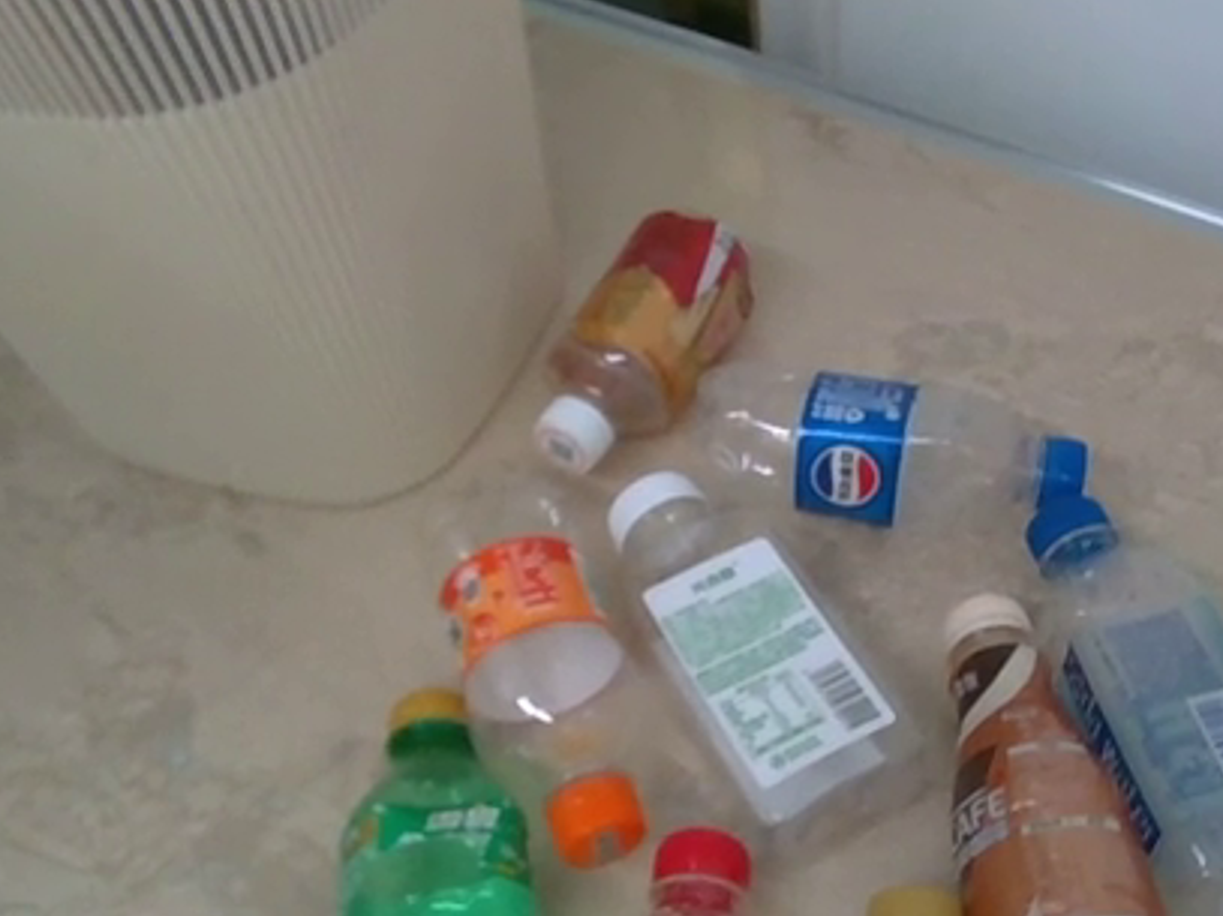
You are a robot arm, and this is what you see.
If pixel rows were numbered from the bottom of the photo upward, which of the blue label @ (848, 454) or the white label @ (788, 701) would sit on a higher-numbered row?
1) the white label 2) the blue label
2

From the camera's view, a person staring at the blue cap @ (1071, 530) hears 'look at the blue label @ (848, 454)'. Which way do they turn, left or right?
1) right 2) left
2

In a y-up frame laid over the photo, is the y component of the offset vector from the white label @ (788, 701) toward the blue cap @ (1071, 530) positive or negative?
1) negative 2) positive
2

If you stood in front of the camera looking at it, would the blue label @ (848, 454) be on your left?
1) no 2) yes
2

